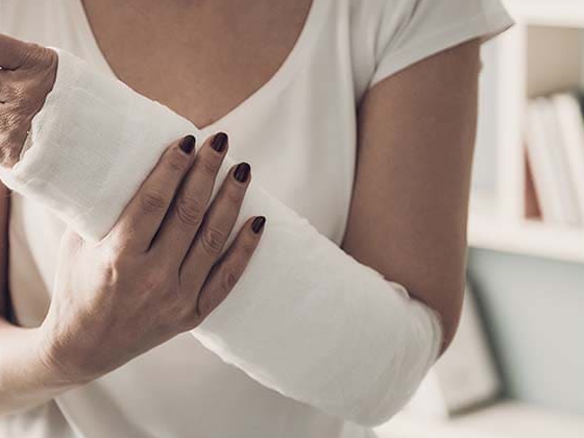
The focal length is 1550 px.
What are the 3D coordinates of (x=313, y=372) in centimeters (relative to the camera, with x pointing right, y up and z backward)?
(2, -12, -119)

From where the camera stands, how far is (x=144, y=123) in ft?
3.52

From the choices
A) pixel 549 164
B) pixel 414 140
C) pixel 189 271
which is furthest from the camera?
pixel 549 164

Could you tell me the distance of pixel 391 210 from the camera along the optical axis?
131cm

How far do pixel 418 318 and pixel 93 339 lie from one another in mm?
322

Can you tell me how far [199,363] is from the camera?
1284mm

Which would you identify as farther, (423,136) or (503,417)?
(503,417)

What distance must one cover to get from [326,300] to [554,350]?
1733mm

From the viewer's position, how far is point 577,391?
2.83 m

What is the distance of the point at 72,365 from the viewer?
111 cm

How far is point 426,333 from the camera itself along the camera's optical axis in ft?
4.26

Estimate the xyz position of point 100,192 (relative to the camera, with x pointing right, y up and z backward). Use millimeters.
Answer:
(-131, 18, -1056)

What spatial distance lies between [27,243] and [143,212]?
0.28 m

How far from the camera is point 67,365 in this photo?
1108 millimetres

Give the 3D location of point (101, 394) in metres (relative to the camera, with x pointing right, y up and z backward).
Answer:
(-0.16, -0.14, -1.27)

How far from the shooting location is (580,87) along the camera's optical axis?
8.72 ft

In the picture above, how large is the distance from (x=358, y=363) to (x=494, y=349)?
176 cm

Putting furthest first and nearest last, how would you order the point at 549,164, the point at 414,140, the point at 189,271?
the point at 549,164 → the point at 414,140 → the point at 189,271

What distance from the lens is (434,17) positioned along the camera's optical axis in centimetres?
134

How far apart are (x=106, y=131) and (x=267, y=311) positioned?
0.19 meters

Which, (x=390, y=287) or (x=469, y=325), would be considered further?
(x=469, y=325)

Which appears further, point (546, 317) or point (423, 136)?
point (546, 317)

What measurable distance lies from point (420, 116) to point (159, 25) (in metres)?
0.24
